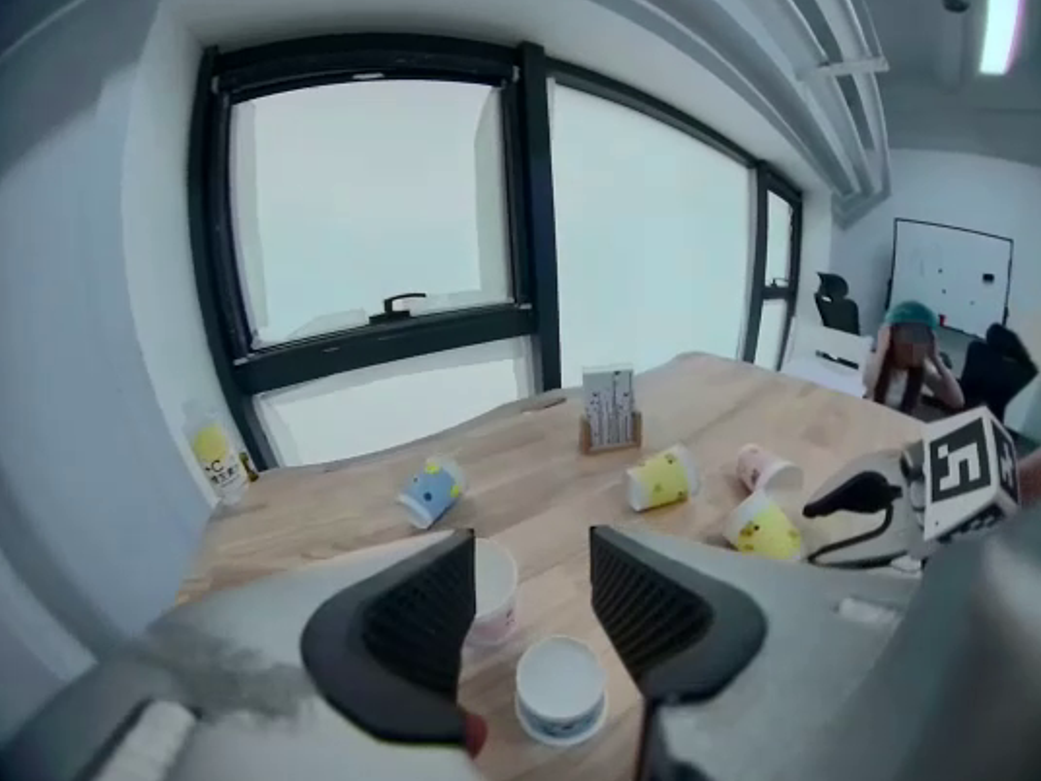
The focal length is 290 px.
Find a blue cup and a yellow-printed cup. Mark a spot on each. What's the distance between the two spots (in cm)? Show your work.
Blue cup: at (436, 484), depth: about 34.7 cm
Yellow-printed cup: at (665, 478), depth: about 33.0 cm
Gap across the image: about 28.4 cm
Depth gap = 34.7 - 33.0 = 1.7 cm
Distance = sqrt(gap across the image^2 + depth gap^2) = sqrt(28.4^2 + 1.7^2) = 28.5 cm
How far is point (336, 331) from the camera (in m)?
0.721
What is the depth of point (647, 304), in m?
1.199
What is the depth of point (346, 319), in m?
0.745
